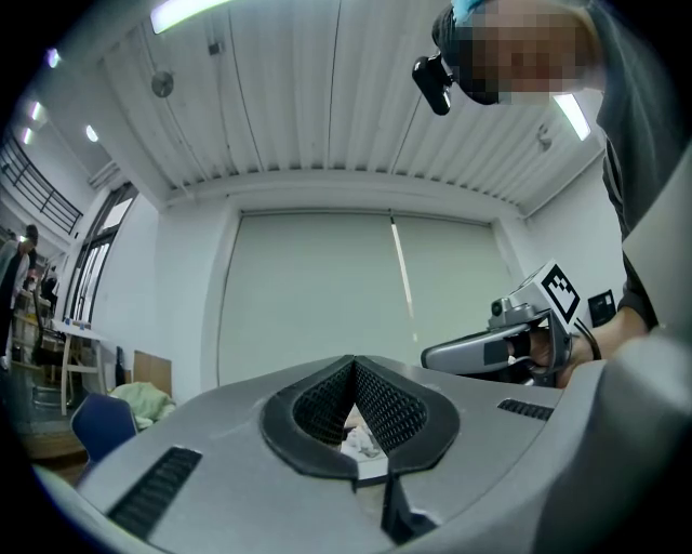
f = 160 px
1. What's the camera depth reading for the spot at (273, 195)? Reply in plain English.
Depth: 5.0 feet.
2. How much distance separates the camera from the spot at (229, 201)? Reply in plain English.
4.6 feet or so.
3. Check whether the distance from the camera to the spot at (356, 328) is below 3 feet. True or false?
False
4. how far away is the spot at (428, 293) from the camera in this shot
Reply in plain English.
4.9 feet.
